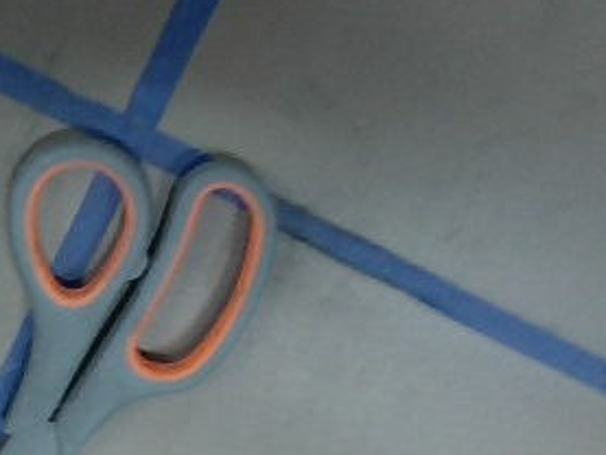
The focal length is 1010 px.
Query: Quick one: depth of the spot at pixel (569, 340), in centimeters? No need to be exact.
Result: 31 cm
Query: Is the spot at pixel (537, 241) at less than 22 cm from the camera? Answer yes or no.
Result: No
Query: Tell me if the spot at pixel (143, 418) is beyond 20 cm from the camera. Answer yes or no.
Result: Yes
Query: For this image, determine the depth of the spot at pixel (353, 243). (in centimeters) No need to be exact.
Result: 29 cm
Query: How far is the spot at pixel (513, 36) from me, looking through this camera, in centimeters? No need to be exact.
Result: 29 cm
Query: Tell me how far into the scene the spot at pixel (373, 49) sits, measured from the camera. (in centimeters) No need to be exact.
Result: 28 cm
